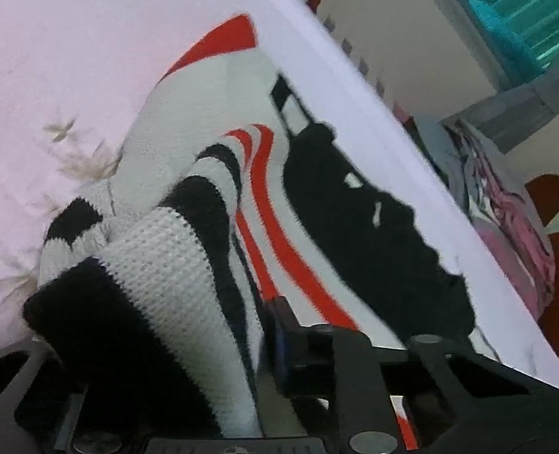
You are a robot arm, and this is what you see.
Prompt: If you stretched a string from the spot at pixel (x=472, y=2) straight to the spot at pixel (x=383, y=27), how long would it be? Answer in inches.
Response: About 17.7 in.

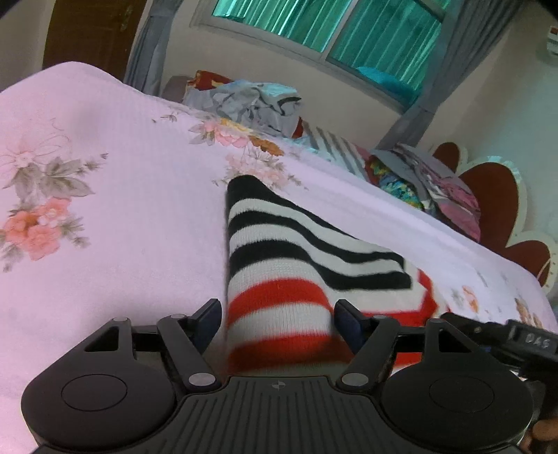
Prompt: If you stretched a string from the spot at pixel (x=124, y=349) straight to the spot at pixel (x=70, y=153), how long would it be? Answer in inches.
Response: About 8.8 in.

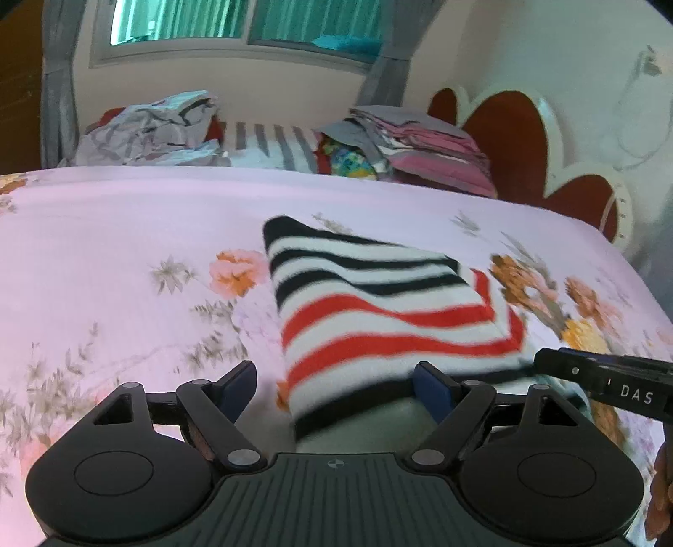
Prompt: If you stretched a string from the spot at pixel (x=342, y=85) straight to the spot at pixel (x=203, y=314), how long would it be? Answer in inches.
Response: About 67.7 in.

